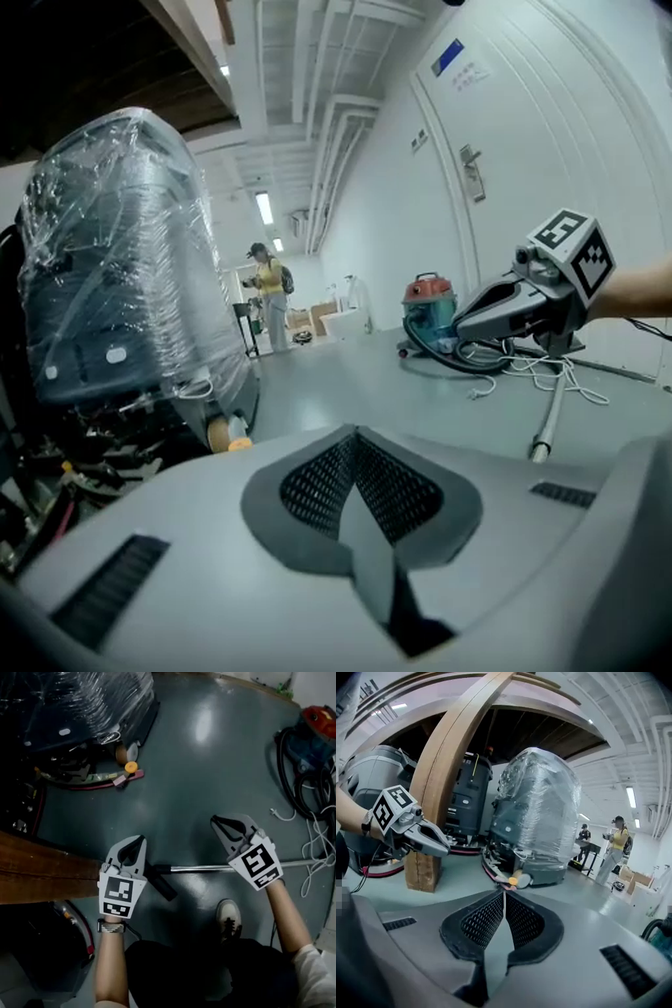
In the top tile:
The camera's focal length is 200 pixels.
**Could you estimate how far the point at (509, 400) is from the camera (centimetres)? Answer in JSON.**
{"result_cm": 50.6}

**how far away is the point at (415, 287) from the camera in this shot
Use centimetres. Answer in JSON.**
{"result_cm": 101.3}

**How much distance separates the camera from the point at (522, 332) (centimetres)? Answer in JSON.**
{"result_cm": 15.2}

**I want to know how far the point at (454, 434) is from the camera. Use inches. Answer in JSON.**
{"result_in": 18.2}

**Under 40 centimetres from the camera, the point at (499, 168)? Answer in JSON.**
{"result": false}

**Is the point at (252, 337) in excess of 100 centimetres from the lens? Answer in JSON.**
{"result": true}

